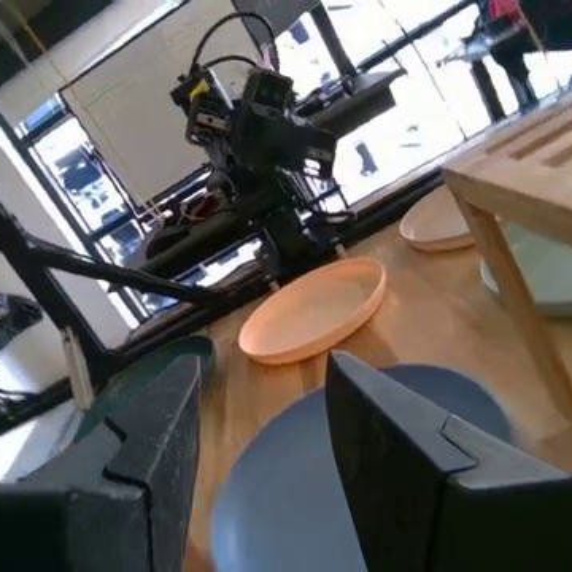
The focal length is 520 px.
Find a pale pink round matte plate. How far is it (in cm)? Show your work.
Pixel: (326, 304)
Edge pixels: (248, 354), (383, 270)
Apparent size = √((383 - 248)² + (354 - 270)²) = 159 px
Actual size ≈ 18.0 cm
Depth = focal length × actual size / apparent size = 520 × 18.0 / 159 = 58.9 cm
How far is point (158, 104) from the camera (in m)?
3.309
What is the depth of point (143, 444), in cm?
6.6
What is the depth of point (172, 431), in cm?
7.0
